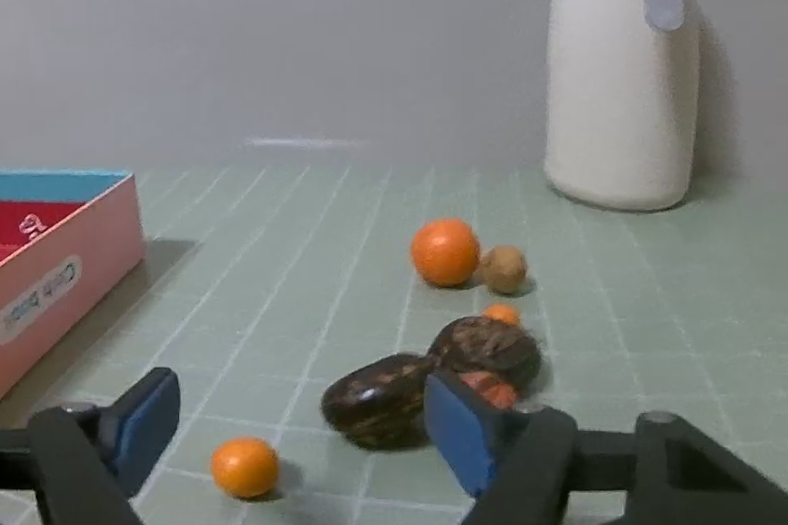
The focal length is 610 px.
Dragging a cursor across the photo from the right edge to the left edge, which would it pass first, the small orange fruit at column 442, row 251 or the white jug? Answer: The white jug.
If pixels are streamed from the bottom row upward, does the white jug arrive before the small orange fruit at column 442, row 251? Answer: No.
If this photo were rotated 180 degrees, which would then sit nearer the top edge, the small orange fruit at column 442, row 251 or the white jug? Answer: The small orange fruit.
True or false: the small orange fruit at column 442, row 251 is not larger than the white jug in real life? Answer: True.
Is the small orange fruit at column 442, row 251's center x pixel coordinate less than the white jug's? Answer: Yes.
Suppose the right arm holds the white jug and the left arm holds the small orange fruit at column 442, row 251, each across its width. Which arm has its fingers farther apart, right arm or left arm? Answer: Right arm.
